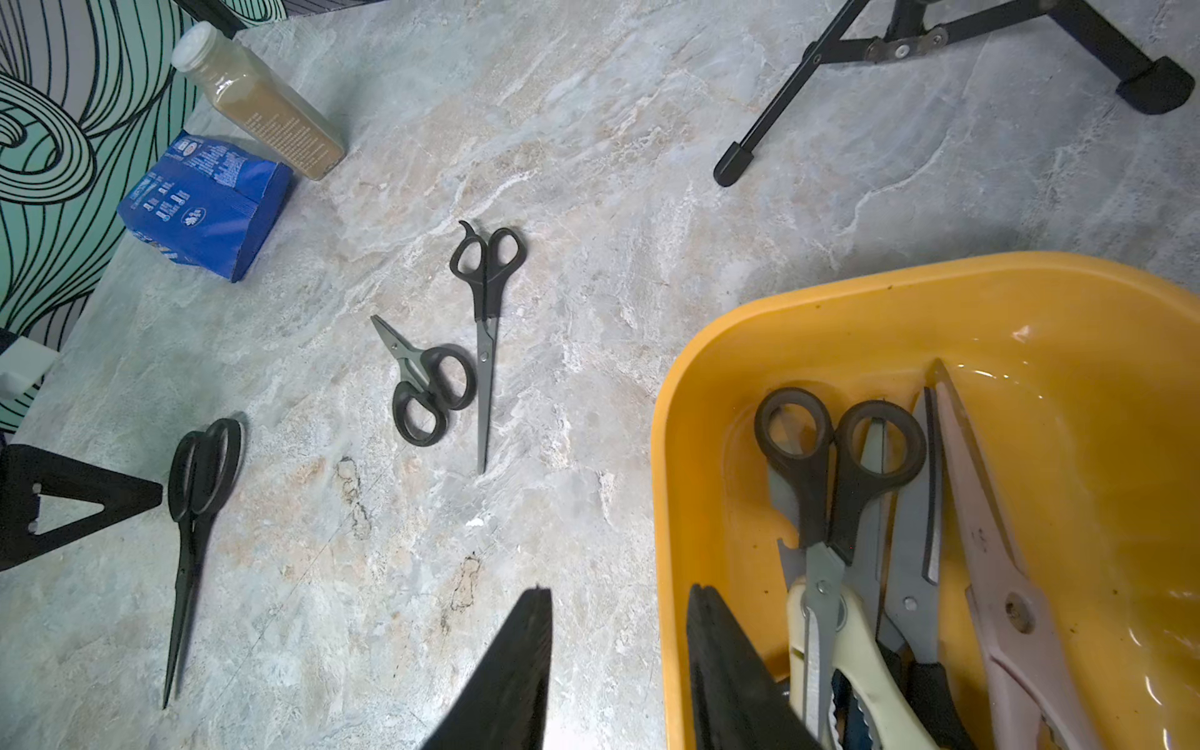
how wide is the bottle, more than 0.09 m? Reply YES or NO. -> NO
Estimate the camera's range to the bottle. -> 0.306 m
